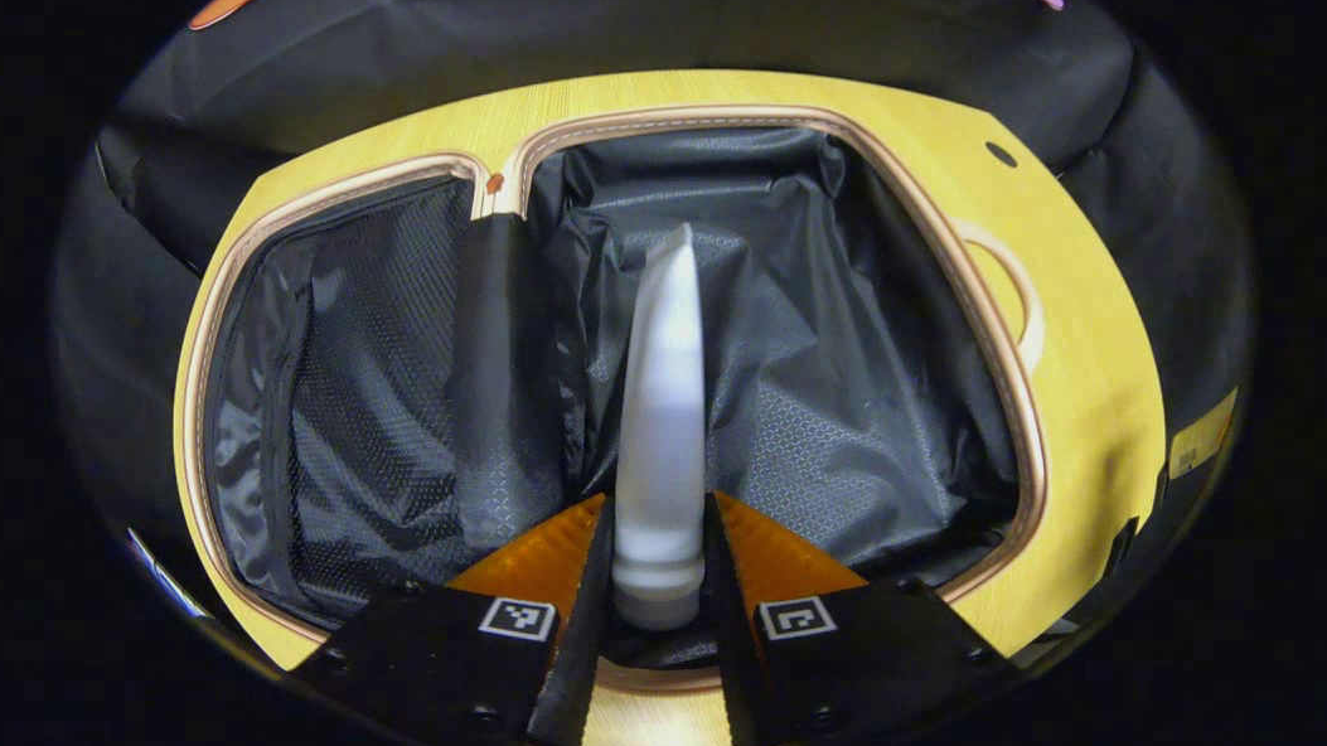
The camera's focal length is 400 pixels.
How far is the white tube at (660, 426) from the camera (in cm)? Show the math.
Real size ≈ 3.0 cm
Edges: (620, 426), (705, 428)
Apparent size = √((705 − 620)² + (428 − 426)²) = 85 px
Distance = focal length × real size ÷ apparent size = 400 × 3.0 ÷ 85 = 14.1 cm
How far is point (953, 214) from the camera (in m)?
0.277
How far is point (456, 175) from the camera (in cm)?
20.5
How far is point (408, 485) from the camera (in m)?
0.141
